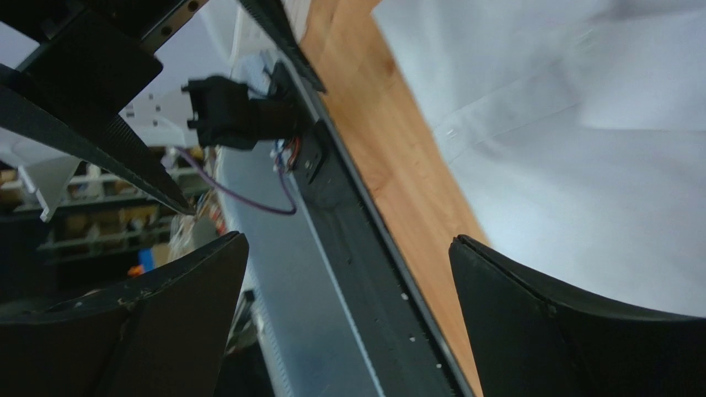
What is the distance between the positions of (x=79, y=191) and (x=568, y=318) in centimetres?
498.9

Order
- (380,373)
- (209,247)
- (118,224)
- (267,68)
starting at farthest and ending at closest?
1. (118,224)
2. (267,68)
3. (380,373)
4. (209,247)

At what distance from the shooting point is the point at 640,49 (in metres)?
0.170

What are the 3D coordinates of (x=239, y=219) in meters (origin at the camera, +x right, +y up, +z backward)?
(-0.265, -0.055, -0.866)

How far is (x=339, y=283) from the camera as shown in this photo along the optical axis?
47.9cm

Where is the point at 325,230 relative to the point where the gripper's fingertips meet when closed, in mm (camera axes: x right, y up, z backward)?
(-32, -30, -347)

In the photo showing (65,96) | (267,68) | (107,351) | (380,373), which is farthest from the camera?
(267,68)

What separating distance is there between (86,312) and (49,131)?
4.65 inches

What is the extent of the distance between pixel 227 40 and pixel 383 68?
250mm

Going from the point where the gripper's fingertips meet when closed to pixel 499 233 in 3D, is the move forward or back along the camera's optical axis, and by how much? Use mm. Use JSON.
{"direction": "forward", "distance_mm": 72}

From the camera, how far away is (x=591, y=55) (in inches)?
7.43

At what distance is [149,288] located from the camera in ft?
0.281

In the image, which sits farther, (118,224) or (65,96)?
(118,224)

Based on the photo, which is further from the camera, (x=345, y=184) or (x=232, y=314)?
(x=345, y=184)

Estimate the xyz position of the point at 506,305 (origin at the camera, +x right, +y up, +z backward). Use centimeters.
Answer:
(4.2, -2.9, -9.5)

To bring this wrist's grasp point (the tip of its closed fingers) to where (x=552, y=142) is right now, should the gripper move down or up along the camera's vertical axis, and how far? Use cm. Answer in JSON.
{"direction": "up", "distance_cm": 4.8}

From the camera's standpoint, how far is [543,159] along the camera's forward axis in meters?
0.203

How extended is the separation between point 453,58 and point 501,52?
4.6cm

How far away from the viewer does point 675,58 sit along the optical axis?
0.160m

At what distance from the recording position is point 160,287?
0.087 meters

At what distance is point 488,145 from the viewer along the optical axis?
22.7cm

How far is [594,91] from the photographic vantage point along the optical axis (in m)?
0.188

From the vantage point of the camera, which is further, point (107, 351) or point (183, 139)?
point (183, 139)

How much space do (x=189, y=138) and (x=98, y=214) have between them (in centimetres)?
482.1

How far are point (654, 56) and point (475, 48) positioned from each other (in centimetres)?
11.9

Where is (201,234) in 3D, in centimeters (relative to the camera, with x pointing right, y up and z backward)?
(-68.8, -17.2, -165.3)

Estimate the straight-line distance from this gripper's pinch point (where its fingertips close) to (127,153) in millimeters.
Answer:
113
